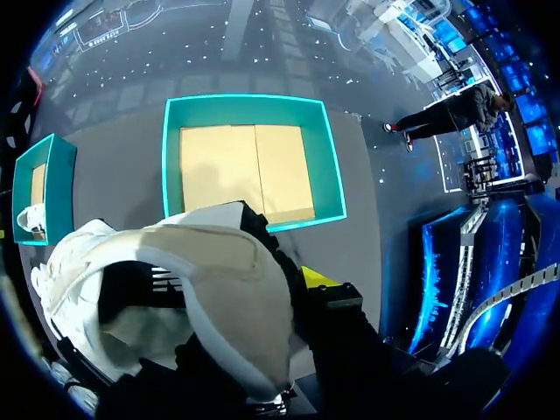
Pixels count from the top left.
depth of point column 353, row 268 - 0.566 meters.
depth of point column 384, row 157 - 1.816 meters.
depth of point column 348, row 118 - 0.630 meters.
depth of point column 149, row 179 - 0.387 meters.
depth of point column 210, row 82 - 1.257 meters.
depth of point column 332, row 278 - 0.532 meters.
